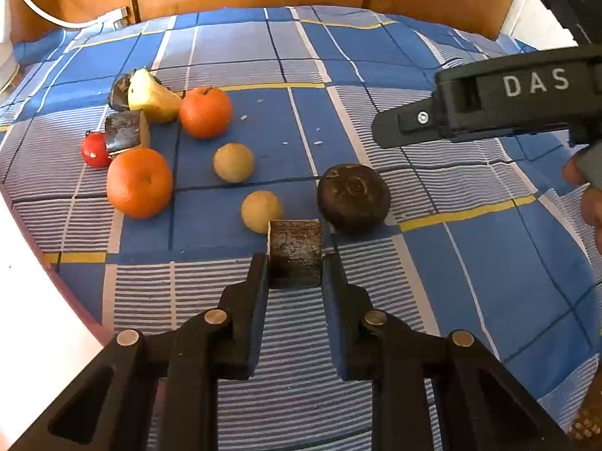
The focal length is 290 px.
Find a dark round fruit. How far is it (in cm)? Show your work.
Pixel: (351, 193)
Edge pixels: (317, 198), (390, 198)
Size in pixels = 390 - 317 = 73 px
Actual size ≈ 4.3 cm
Depth = focal length · actual size / size in pixels = 290 · 4.3 / 73 = 17.1 cm
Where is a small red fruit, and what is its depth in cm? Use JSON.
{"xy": [95, 155], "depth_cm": 16.4}
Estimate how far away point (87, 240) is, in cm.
14.3
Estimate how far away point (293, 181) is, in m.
0.19
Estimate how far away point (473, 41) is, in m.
0.43
